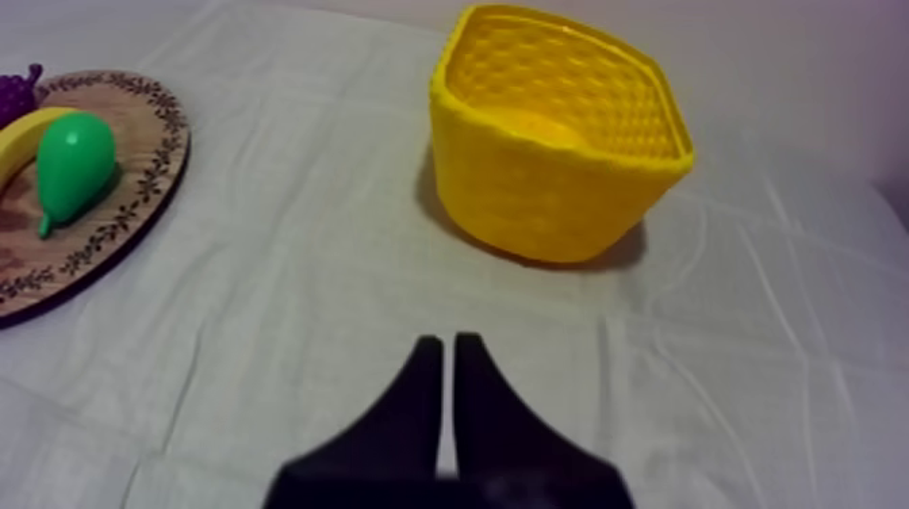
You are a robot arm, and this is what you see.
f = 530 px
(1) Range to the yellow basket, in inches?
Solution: 19.1
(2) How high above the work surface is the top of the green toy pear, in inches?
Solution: 2.2
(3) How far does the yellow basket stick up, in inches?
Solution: 4.2
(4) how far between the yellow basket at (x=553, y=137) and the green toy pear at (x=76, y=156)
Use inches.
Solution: 16.0
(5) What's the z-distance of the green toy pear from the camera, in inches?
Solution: 11.1
